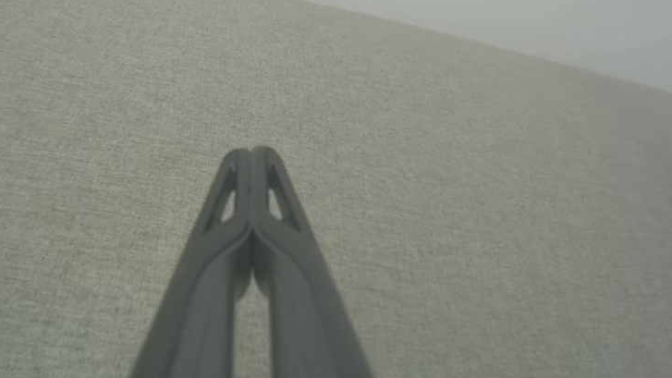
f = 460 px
How far away does the point at (614, 261) sit from the point where this was shot in inches? 11.3 inches
Where along the depth axis is the point at (384, 327), counting from the camera in inches? 8.3 inches
The point at (160, 156) from the point at (384, 327), distance in inches? 5.3 inches
Need depth of the point at (81, 68) from the camera. Answer in inches. 9.8 inches
